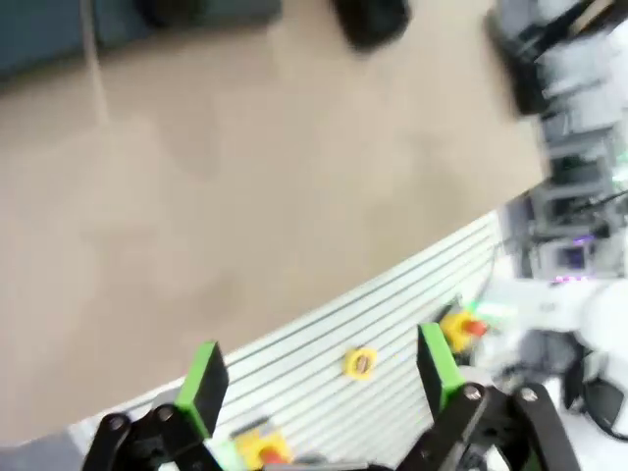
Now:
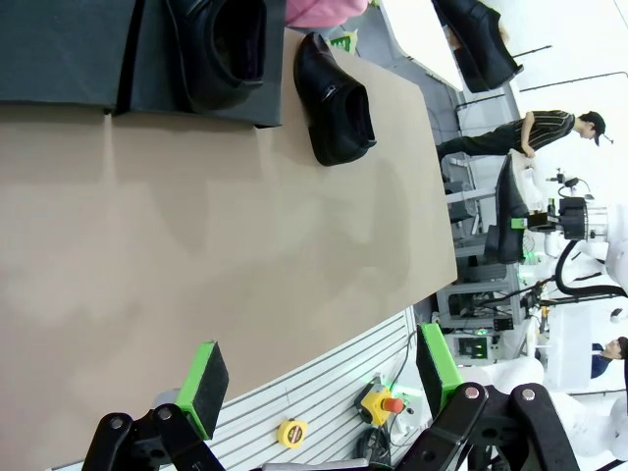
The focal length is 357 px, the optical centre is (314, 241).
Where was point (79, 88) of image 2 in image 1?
[46, 45]
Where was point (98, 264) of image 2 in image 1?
[103, 208]
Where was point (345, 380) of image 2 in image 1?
[421, 300]
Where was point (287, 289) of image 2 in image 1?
[329, 204]
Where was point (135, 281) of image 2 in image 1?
[145, 218]
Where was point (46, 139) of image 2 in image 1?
[35, 102]
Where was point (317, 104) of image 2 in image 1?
out of view
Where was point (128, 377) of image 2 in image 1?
[149, 320]
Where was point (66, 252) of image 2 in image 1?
[69, 204]
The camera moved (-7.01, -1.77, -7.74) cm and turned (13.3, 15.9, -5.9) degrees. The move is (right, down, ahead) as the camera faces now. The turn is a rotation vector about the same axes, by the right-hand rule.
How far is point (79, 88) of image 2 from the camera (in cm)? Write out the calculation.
Same point in image 1: (46, 45)
Lens distortion: too large to triangulate
Estimated depth ~ 27.5 cm
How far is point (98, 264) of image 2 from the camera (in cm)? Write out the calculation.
Same point in image 1: (103, 208)
Lens distortion: too large to triangulate
Estimated depth ~ 33.8 cm
